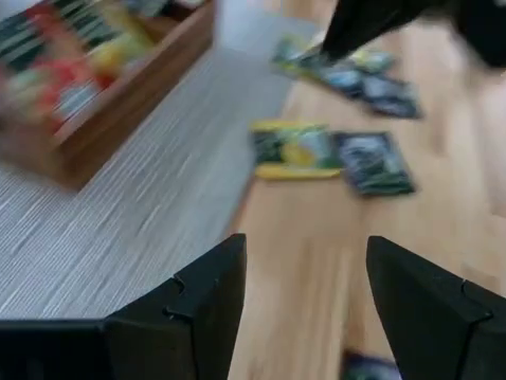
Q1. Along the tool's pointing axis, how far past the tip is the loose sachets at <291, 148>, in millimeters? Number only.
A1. 211

